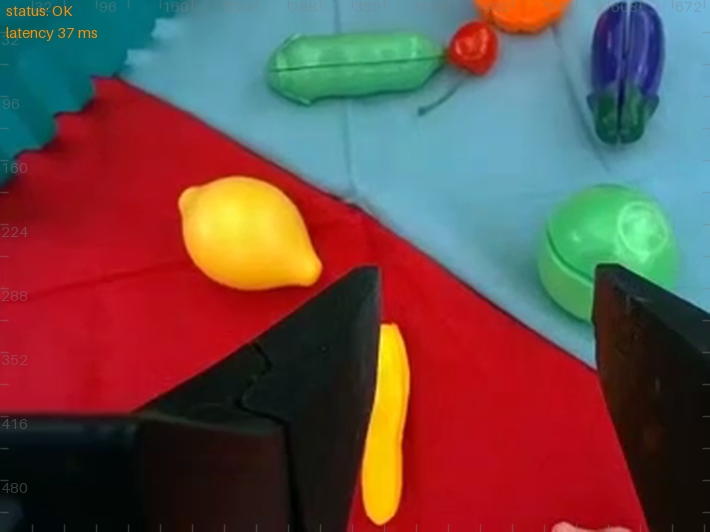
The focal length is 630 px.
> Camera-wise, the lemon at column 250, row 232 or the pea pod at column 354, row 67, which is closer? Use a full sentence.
The lemon at column 250, row 232 and the pea pod at column 354, row 67 differ in depth, and the closer of them is the lemon.
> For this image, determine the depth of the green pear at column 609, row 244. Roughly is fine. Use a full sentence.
The green pear at column 609, row 244 has a depth from the camera of 213 mm.
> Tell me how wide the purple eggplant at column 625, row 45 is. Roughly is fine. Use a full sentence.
Edge to edge, the purple eggplant at column 625, row 45 spans 31 mm.
